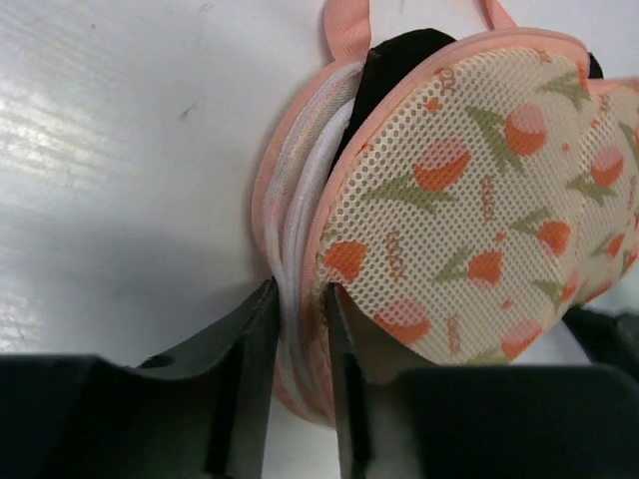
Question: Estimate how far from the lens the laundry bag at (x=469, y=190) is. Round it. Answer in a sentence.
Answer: Seen from the camera, the laundry bag at (x=469, y=190) lies at a depth of 16 centimetres.

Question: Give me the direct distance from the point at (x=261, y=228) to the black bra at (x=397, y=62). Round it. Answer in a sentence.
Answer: The 3D distance between the point at (x=261, y=228) and the black bra at (x=397, y=62) comes to 8 centimetres.

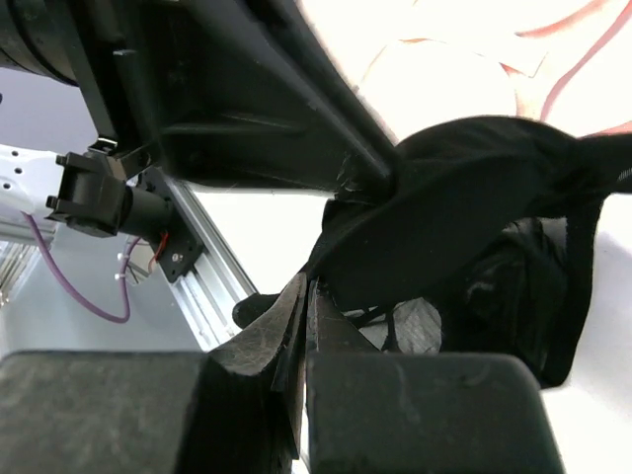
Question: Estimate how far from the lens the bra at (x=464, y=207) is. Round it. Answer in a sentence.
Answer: Seen from the camera, the bra at (x=464, y=207) lies at a depth of 14 centimetres.

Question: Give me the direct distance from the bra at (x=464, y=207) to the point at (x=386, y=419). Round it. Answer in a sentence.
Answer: The 3D distance between the bra at (x=464, y=207) and the point at (x=386, y=419) comes to 12 centimetres.

